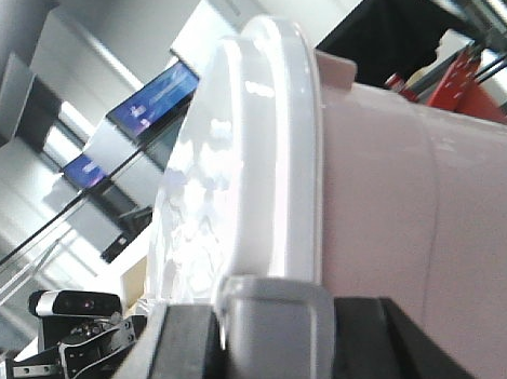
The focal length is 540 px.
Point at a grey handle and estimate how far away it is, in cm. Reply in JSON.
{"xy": [278, 330], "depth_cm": 9.5}
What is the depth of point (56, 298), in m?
0.464
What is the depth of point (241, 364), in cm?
9.2
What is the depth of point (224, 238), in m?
0.132
